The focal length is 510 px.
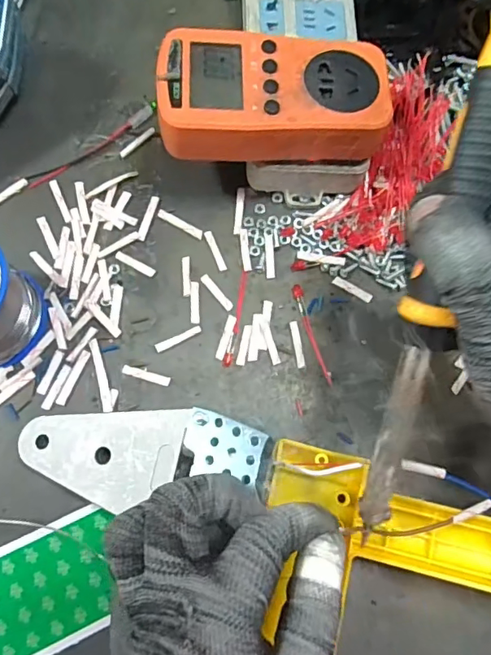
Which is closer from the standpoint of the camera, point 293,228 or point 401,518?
point 401,518

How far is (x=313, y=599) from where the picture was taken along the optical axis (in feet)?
0.664

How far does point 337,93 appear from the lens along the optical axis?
0.280 meters

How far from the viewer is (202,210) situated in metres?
0.334

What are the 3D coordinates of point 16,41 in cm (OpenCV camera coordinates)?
(-15.4, -19.2, 34.0)

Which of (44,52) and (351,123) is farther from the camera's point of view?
(44,52)

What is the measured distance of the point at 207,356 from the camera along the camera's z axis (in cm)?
30.9

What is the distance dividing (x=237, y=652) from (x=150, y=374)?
0.162m

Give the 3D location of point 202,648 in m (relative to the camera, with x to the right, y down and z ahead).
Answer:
(-0.015, 0.112, 0.177)

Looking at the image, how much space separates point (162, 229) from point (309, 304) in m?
0.107

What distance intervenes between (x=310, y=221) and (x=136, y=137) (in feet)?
0.441

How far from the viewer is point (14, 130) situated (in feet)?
1.154

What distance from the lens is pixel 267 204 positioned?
1.100 feet

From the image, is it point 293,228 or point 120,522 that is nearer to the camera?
point 120,522

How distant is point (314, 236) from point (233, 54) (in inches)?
4.55

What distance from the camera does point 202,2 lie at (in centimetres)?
38.4

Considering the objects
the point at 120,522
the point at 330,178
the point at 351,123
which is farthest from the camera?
the point at 330,178

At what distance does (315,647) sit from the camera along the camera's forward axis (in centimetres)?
19.3

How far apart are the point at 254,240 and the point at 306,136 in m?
0.075

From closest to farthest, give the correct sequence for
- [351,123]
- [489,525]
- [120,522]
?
1. [120,522]
2. [489,525]
3. [351,123]

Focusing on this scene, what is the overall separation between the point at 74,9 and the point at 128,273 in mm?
217

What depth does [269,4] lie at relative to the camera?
340 millimetres

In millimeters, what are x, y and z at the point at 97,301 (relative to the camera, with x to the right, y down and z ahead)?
(-92, -16, 315)
